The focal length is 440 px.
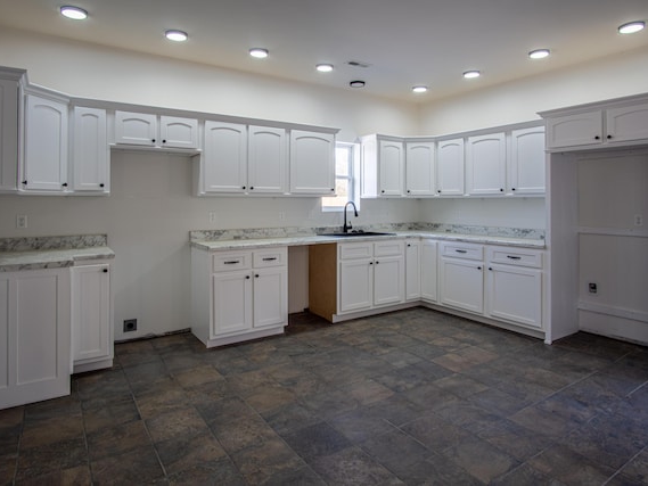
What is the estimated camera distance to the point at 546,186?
4.04m

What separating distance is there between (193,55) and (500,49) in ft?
9.33

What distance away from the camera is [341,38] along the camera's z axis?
12.4ft

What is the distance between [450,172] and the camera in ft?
17.1

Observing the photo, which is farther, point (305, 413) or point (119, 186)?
point (119, 186)

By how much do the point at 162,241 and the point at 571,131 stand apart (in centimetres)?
383

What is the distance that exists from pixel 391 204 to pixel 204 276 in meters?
2.80

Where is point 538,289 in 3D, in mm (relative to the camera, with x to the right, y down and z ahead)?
(1992, 434, 4070)

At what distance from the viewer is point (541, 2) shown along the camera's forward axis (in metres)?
3.06

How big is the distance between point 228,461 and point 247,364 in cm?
135

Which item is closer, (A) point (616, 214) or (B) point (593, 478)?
(B) point (593, 478)

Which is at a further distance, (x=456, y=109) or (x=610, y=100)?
(x=456, y=109)

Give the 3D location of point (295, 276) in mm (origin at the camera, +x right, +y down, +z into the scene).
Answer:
(-330, 385, 5165)

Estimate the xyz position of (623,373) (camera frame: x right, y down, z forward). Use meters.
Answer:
(2.26, 0.99, 3.28)

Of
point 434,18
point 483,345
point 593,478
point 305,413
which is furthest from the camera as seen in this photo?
point 483,345

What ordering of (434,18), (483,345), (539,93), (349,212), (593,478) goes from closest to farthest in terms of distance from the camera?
(593,478)
(434,18)
(483,345)
(539,93)
(349,212)

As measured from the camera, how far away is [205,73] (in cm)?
443

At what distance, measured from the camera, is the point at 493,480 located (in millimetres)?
2040

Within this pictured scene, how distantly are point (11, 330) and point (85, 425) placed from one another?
2.57 feet

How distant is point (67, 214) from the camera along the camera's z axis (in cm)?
381

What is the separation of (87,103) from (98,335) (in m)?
1.84

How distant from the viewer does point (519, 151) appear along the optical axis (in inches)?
176

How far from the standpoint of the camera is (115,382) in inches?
127
